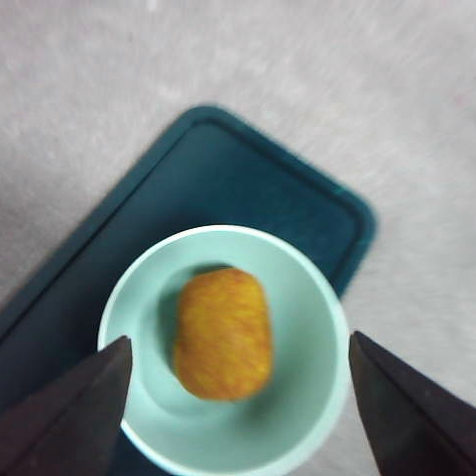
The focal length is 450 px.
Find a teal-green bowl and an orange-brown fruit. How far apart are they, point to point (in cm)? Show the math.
Teal-green bowl: pixel (310, 396), depth ≈ 23.1 cm
Orange-brown fruit: pixel (222, 334), depth ≈ 23.1 cm
Gap across the image ≈ 5.5 cm
Depth gap = 23.1 - 23.1 = 0.0 cm
Distance = √(gap across the image² + depth gap²) = √(5.5² + 0.0²) = 5.5 cm
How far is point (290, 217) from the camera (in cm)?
31.4
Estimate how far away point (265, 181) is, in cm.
32.2
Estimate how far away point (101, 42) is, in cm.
34.7
